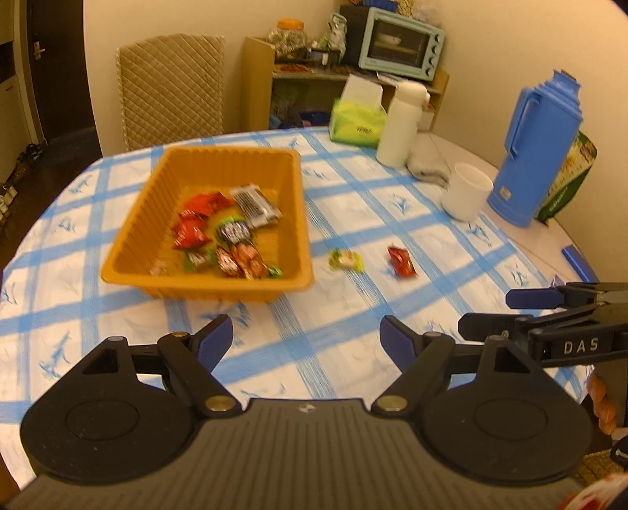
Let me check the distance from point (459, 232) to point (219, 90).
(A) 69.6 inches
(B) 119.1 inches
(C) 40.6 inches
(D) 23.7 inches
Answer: (C)
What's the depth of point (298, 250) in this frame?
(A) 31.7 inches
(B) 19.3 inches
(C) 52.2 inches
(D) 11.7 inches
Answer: (D)
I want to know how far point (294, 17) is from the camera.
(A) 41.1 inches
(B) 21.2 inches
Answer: (A)
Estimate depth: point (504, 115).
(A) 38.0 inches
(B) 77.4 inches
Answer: (A)
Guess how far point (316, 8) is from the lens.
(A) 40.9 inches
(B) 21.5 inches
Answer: (A)
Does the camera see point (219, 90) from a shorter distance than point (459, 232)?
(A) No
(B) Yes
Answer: (A)
